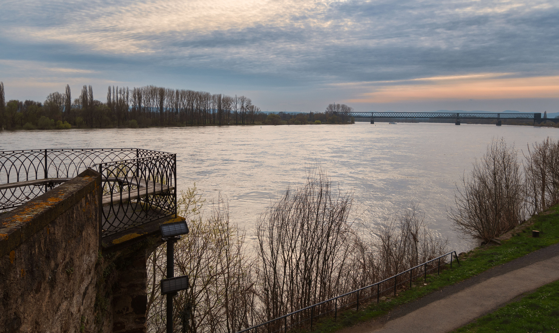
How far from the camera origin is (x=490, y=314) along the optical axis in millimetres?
10367

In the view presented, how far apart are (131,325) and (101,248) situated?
208 centimetres

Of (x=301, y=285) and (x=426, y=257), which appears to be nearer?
(x=301, y=285)

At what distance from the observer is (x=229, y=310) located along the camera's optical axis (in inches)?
540

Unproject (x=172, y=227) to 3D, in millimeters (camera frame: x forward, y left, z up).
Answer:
(6621, 2021, -1158)

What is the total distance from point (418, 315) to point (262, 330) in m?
5.10

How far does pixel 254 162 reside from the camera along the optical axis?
44.1m

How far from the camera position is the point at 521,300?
11117 mm

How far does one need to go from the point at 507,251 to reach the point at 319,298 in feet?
31.6

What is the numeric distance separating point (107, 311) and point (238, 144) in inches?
2417

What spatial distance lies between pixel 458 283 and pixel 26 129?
82.9m

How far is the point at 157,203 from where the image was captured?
7598 millimetres

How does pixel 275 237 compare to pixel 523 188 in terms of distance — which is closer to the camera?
pixel 275 237

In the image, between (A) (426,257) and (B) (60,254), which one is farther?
(A) (426,257)

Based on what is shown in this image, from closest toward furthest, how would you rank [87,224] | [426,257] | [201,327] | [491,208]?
1. [87,224]
2. [201,327]
3. [426,257]
4. [491,208]

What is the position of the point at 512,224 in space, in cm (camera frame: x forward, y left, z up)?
(2214, -1471, -366)

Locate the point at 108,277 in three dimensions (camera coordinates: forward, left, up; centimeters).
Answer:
(647, 315, -205)

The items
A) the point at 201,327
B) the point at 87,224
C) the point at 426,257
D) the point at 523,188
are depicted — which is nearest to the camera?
the point at 87,224

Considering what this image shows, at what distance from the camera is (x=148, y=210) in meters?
7.60

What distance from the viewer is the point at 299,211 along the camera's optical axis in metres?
17.5

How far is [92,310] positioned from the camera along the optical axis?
5.75 metres

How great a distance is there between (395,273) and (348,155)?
129ft

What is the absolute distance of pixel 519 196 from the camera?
25.7 metres
